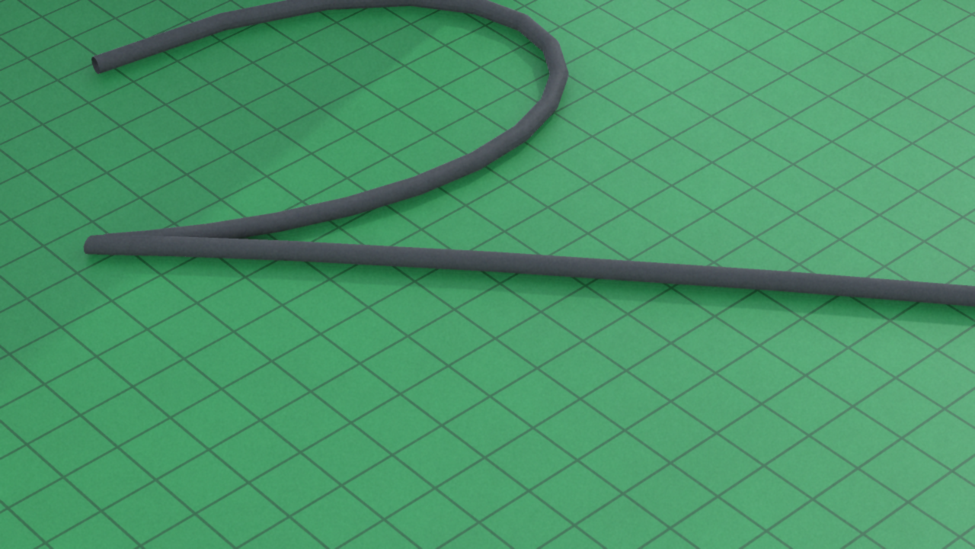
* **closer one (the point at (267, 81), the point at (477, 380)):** the point at (477, 380)
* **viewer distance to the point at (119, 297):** 53.4 centimeters
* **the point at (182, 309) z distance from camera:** 53.1 centimeters
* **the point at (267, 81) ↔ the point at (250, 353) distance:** 9.7 centimeters
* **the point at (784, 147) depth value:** 57.2 centimeters
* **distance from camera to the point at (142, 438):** 49.9 centimeters
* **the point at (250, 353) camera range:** 51.9 centimeters
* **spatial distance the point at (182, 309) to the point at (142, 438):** 4.0 centimeters
